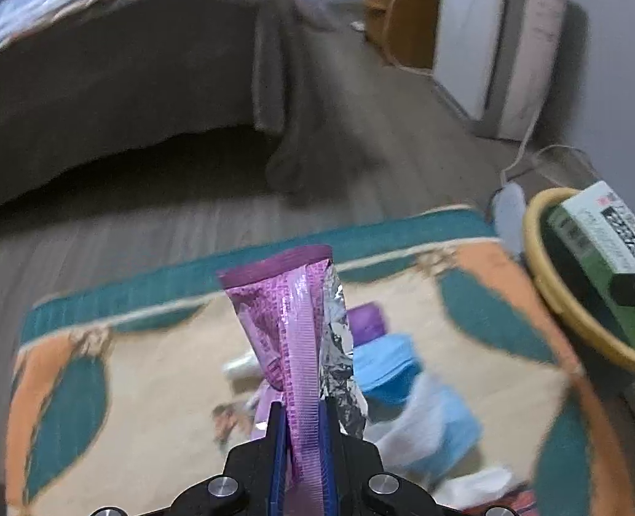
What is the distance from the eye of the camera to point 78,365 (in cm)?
27.6

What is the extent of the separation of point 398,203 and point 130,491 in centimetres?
71.8

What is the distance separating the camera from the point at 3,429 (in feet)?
1.434

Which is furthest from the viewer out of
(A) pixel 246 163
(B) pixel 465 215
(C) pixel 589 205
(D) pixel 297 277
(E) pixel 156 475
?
(A) pixel 246 163

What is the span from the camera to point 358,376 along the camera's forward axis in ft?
0.813

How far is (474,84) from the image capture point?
97.1cm

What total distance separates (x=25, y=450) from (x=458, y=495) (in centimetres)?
33.6

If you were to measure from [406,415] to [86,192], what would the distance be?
98.1cm

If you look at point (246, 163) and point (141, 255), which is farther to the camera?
point (246, 163)

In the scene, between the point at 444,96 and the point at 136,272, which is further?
the point at 444,96

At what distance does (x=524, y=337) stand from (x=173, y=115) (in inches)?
28.54

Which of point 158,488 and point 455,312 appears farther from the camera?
point 455,312

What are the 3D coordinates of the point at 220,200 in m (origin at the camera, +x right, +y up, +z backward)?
(-0.207, 0.129, -0.801)

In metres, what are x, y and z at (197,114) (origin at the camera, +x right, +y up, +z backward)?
(-0.239, 0.299, -0.709)

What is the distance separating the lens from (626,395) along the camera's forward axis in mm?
403

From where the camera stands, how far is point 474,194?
826 mm

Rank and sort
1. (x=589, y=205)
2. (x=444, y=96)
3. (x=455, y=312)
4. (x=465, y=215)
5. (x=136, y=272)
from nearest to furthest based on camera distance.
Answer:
(x=589, y=205)
(x=455, y=312)
(x=465, y=215)
(x=136, y=272)
(x=444, y=96)

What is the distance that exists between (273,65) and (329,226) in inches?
13.04

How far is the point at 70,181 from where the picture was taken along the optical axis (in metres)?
0.911

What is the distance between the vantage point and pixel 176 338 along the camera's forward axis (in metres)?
0.297

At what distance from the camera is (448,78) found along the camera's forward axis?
112.9 cm

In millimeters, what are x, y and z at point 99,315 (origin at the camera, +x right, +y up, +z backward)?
(-201, -46, -306)

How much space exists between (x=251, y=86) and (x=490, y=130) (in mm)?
731
